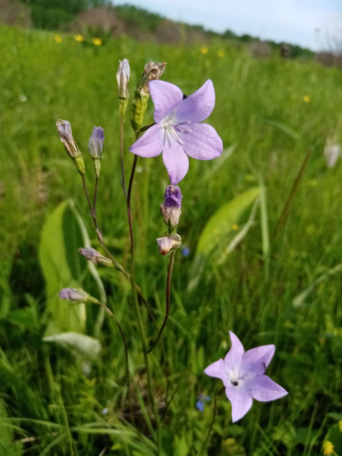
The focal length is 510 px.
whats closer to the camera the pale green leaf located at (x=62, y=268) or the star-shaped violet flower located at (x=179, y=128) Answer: the star-shaped violet flower
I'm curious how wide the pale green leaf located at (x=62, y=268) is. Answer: 25 mm
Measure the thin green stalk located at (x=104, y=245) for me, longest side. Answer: 64 mm
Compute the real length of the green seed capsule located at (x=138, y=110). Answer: 13 mm
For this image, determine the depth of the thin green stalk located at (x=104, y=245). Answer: 195 mm
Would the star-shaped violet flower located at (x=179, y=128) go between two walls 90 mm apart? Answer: yes
